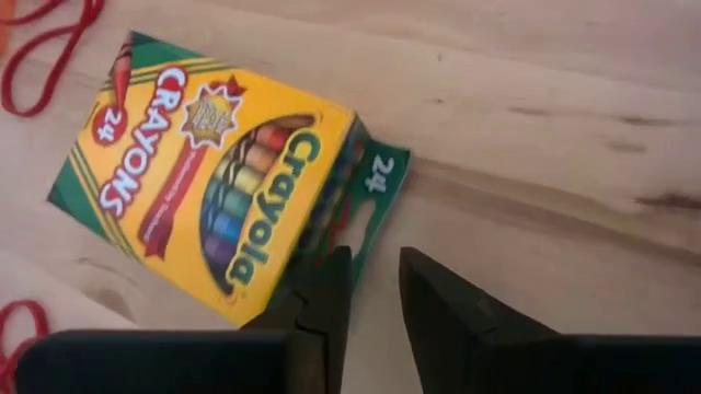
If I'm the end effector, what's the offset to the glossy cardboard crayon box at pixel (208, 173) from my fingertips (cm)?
Relative to the jaws and in their own frame, the glossy cardboard crayon box is 5.4 cm to the left, 2.4 cm up and 1.0 cm forward.
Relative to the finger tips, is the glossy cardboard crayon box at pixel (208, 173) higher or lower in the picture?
The glossy cardboard crayon box at pixel (208, 173) is higher in the picture.
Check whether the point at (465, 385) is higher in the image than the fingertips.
No.
